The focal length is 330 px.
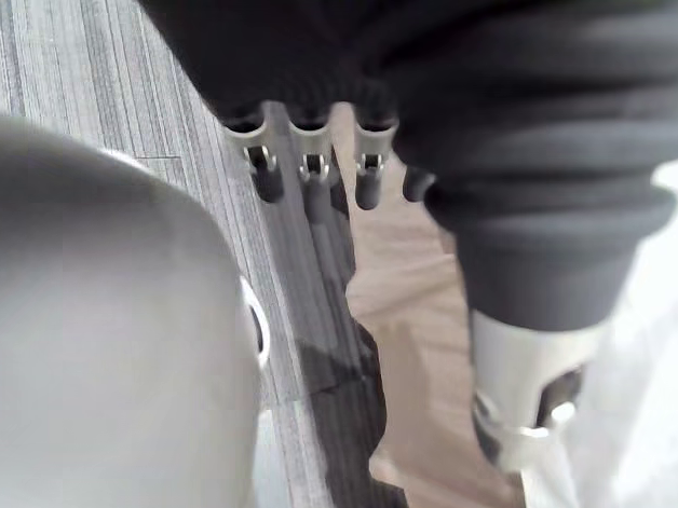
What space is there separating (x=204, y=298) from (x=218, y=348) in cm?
2.1

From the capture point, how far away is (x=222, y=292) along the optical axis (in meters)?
0.140

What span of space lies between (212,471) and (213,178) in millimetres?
589

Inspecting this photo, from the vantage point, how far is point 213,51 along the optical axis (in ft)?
0.225

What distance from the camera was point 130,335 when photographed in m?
0.100

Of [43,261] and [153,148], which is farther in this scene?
[153,148]

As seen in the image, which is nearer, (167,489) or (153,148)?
(167,489)

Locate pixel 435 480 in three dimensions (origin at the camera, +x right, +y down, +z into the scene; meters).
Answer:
(0.113, 0.264, 0.369)

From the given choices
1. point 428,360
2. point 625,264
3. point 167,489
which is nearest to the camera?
point 625,264

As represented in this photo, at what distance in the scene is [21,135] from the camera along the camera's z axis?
0.382ft

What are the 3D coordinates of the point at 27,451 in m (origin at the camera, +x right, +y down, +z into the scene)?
(-0.074, 0.047, 0.077)

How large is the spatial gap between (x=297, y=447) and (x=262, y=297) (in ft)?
0.906

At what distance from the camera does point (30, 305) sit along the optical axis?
0.282ft

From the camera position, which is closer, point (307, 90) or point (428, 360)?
point (307, 90)

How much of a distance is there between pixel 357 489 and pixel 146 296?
0.666 meters

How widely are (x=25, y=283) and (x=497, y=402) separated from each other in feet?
0.399

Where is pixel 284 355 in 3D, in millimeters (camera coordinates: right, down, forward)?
(-101, 190, 606)

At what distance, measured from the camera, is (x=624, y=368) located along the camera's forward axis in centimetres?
17.9

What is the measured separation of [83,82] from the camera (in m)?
0.569

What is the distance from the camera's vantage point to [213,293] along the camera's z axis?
0.134 metres

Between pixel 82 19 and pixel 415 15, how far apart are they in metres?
0.808

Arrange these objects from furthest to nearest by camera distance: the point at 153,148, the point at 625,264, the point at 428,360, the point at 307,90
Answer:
the point at 153,148 → the point at 428,360 → the point at 307,90 → the point at 625,264

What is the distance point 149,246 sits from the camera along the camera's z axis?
0.114 meters
